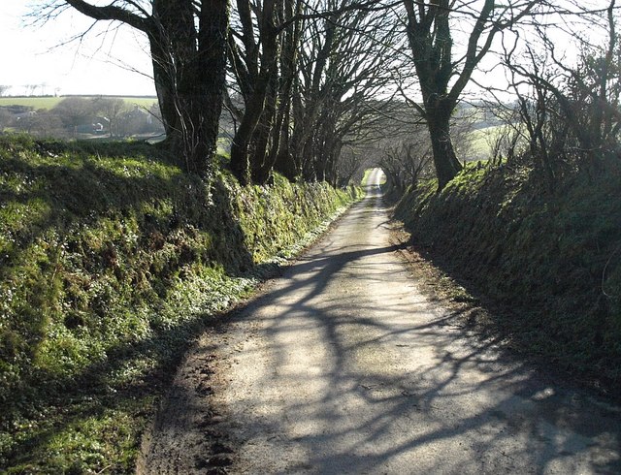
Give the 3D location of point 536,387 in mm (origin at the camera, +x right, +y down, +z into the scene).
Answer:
(2360, 1568, 5605)

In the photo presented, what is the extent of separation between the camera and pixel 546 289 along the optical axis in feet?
25.9

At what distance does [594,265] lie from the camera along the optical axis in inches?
281

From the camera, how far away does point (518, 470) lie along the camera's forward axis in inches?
156

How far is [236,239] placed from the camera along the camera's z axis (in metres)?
12.8

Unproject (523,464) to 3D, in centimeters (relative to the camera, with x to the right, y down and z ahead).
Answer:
(161, 172, 405)

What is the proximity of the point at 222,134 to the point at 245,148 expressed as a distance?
78cm

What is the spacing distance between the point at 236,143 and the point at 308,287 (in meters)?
5.72

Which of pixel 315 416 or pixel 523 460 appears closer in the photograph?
pixel 523 460

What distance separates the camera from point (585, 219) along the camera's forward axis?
8.09 metres

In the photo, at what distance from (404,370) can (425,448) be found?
1792mm

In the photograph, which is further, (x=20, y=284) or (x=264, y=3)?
(x=264, y=3)

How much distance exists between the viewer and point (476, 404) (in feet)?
17.0

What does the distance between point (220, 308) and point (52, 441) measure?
5.04m

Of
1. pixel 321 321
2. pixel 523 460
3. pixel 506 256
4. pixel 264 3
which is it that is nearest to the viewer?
pixel 523 460

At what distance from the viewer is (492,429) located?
4629 millimetres

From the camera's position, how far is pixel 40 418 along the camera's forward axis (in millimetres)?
4512

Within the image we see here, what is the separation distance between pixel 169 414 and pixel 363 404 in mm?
1872

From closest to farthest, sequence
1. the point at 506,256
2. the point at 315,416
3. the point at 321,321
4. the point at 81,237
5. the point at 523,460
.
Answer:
the point at 523,460 < the point at 315,416 < the point at 81,237 < the point at 321,321 < the point at 506,256

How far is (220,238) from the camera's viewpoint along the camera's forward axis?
38.4 feet

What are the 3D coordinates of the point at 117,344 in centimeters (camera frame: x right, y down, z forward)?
(-224, 125, 622)

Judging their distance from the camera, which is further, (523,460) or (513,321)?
(513,321)

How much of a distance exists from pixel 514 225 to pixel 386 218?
2488 centimetres
